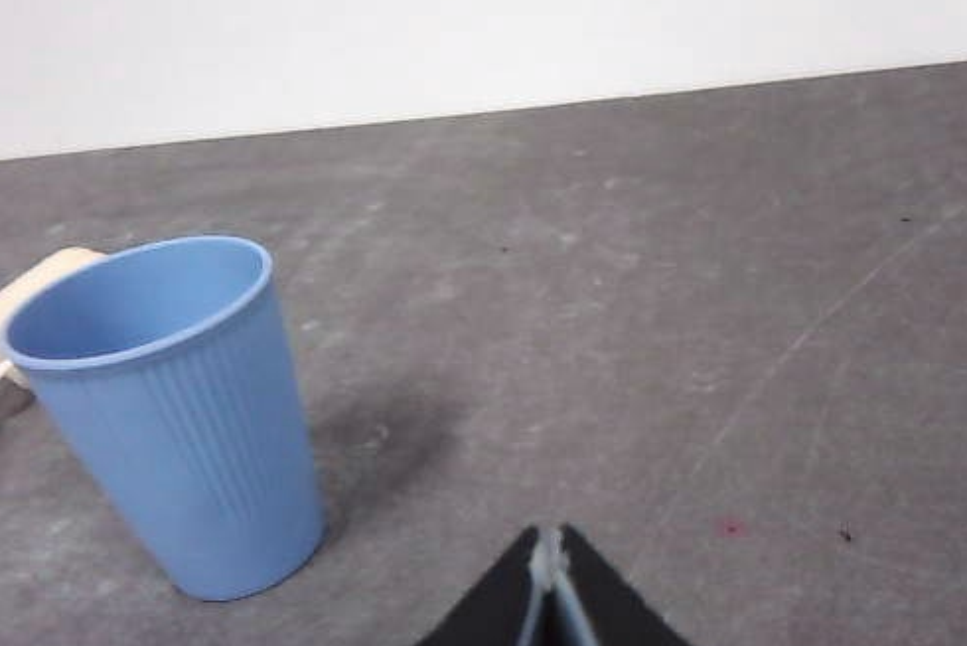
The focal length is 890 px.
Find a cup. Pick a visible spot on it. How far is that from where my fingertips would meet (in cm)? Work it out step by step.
Where the fingertips would meet: at (549, 548), depth ~ 13.4 cm
Cup: at (170, 409), depth ~ 26.0 cm
Ahead = object depth - fingertip depth = 26.0 - 13.4 = 12.6 cm
Right of the fingertips ~ -11.0 cm
Down from the fingertips ~ -1.6 cm
Distance = sqrt(ahead**2 + right**2 + down**2) = sqrt(12.6**2 + (-11.0)**2 + (-1.6)**2) = 16.8 cm
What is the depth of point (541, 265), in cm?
49.5
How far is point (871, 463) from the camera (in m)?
0.318
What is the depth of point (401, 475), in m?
0.354
